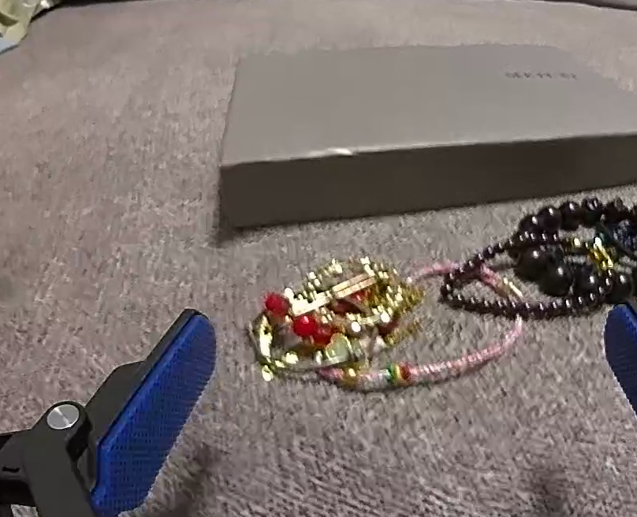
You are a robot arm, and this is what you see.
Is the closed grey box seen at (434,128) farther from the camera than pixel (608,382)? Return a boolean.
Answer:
true
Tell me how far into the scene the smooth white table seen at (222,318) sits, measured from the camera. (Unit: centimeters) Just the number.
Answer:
not in frame
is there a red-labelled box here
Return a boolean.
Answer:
false
